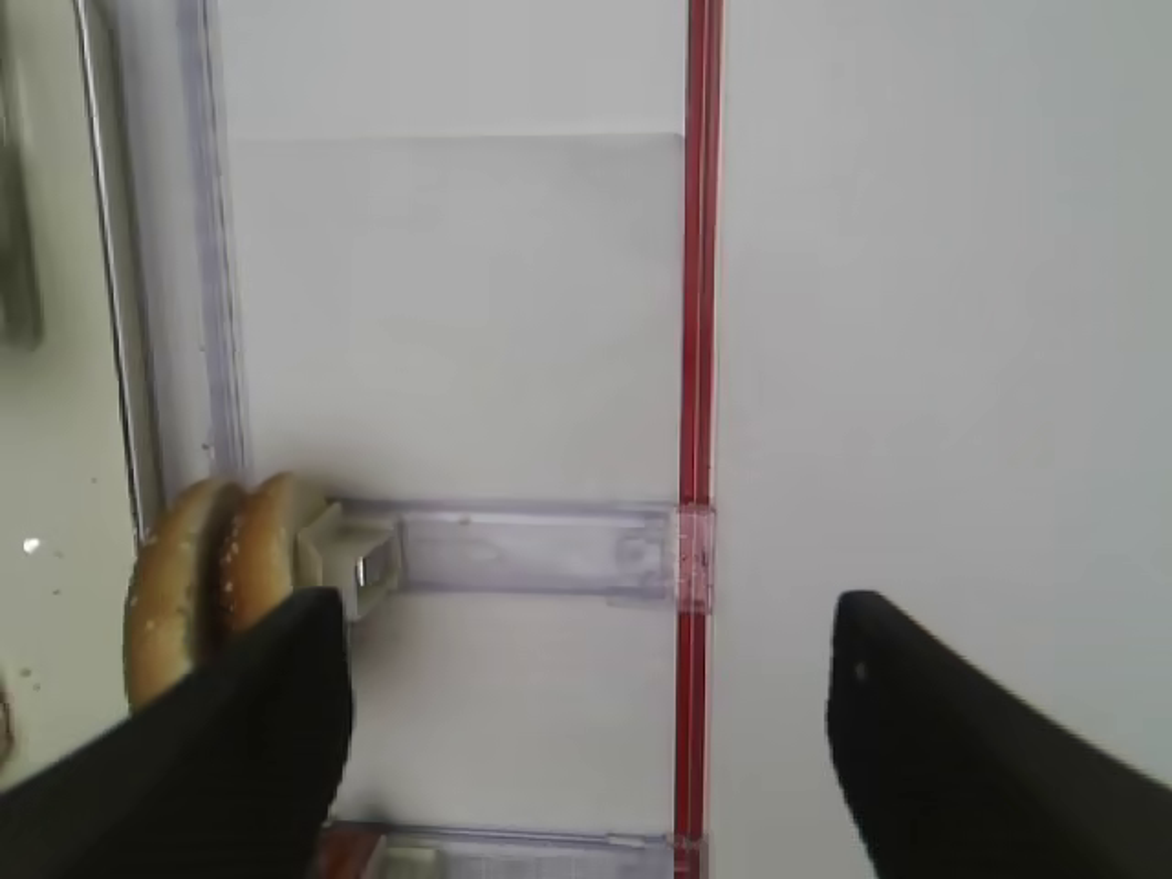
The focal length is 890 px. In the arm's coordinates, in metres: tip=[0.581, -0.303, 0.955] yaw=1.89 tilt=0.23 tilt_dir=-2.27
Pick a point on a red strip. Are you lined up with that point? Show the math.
Red strip: pixel (702, 129)
Spot straight below the gripper: (654, 412)
Offset right in the picture ≈ 0.012 m
Offset up in the picture ≈ 0.092 m
Picture right, in the arm's axes = (cos(yaw), sin(yaw)) = (cos(1.89), sin(1.89)) = (-0.314, 0.949)
Picture up, in the arm's axes = (-sin(yaw), cos(yaw)) = (-0.949, -0.314)
Move = offset right · picture right + offset up · picture up = 0.012 · (-0.314, 0.949) + 0.092 · (-0.949, -0.314) = (-0.091, -0.018) m
Target = tip + move = (0.581, -0.303) + (-0.091, -0.018) = (0.490, -0.321) m
Distance to move = √((-0.091)² + (-0.018)²) = 0.093 m
Lined up (within 0.02 m)? 0.093 ≥ 0.02, so no
